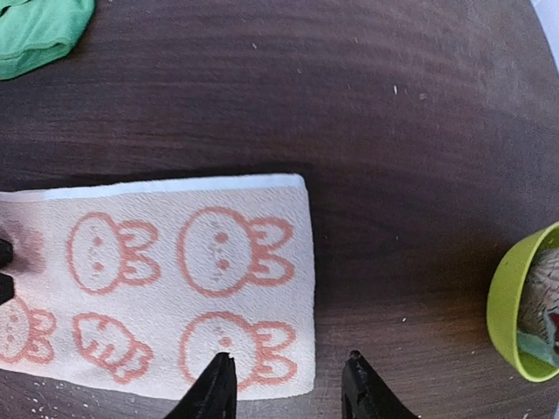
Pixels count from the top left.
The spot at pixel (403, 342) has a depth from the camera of 174 mm.
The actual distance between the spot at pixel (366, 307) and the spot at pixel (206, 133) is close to 149 mm.
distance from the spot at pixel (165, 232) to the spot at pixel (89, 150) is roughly 87 mm
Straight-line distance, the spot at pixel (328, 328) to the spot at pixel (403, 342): 55 mm.
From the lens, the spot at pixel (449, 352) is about 175 mm away.
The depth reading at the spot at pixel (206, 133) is 179 mm.
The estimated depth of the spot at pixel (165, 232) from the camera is 157 mm.
